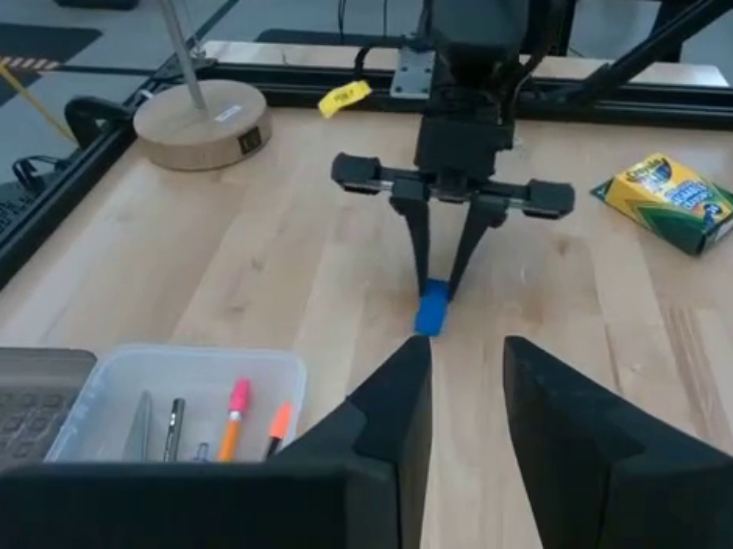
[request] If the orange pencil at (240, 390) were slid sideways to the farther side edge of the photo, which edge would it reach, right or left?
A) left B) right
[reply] B
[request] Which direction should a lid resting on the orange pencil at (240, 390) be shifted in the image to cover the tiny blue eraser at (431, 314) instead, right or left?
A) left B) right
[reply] B
